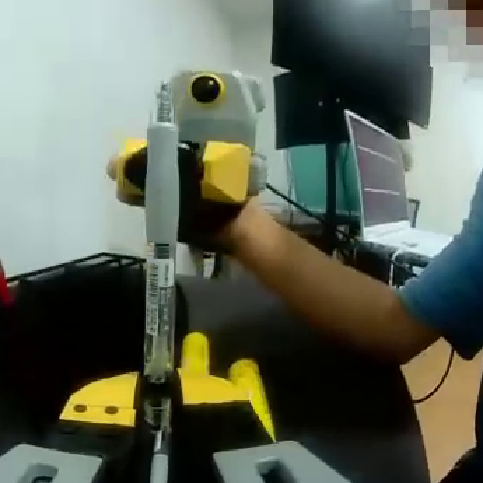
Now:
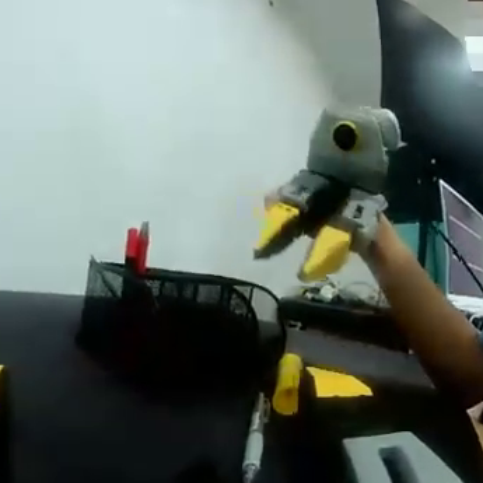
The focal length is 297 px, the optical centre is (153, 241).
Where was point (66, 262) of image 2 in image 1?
out of view
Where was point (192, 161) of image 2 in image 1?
[66, 120]
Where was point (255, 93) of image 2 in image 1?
[131, 32]
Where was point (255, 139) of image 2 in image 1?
[135, 80]
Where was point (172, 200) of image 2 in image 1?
[52, 167]
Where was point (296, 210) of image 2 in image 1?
moved
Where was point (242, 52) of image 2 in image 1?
out of view
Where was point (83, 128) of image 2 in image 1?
out of view
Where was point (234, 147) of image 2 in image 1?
[112, 94]
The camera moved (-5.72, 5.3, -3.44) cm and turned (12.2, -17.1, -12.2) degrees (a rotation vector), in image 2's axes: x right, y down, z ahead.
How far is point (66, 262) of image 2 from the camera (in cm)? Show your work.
Match in image 1: out of view, so can't triangulate
Depth ≈ 59.6 cm
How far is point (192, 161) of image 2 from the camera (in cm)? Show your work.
Match in image 1: (66, 120)
Lens distortion: too large to triangulate
Depth ≈ 80.8 cm
